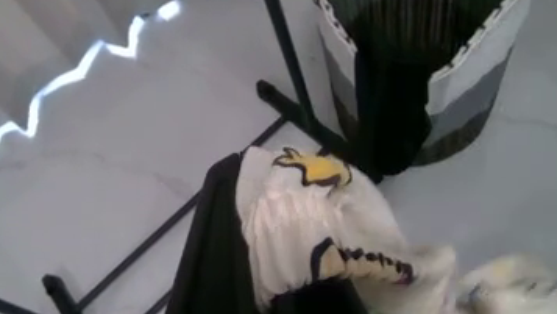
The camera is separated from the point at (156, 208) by 4 ft.
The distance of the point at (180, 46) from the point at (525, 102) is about 3 ft.
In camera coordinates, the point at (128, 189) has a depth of 4 ft.
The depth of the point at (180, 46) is 5 ft.
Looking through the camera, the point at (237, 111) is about 4 ft away.
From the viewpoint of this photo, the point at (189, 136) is 4 ft away.
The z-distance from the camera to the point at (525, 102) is 4 ft.
